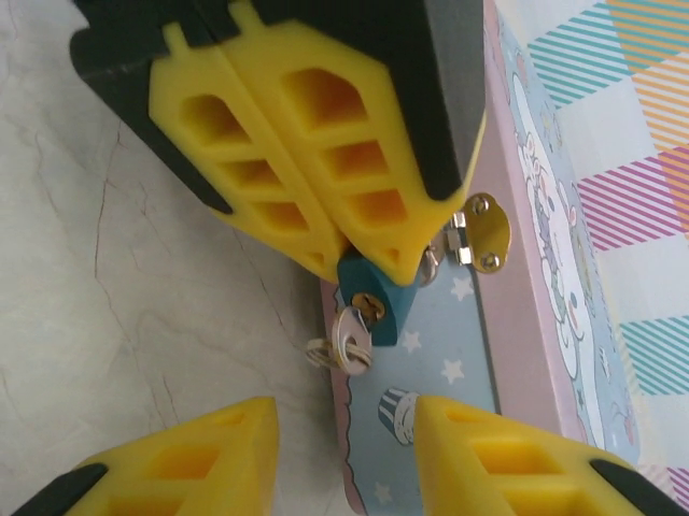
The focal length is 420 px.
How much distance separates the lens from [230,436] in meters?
0.07

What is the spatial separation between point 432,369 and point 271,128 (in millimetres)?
86

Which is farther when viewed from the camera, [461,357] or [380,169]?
[461,357]

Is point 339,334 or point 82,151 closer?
point 339,334

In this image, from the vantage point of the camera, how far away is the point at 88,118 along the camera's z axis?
13.2cm

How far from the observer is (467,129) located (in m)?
0.06

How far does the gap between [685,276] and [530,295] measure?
45.8cm

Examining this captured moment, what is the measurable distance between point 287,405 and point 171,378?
0.04 meters

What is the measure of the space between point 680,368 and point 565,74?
35.2 cm

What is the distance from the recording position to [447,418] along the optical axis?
0.08 meters

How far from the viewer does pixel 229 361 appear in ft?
0.48

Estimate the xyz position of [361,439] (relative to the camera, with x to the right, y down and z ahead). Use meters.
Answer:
(0.007, 0.058, 0.135)

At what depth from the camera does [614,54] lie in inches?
17.58

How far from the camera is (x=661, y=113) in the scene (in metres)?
0.43

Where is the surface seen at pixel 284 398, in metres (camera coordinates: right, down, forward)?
(-0.020, 0.052, 0.157)

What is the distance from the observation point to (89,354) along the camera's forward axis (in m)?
0.12

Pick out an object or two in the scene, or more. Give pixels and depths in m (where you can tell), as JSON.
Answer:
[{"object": "key", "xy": [351, 340], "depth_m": 0.102}, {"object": "marbled table", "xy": [97, 269], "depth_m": 0.124}, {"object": "small ring", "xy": [317, 352]}, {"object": "padlock", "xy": [379, 303], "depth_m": 0.096}]
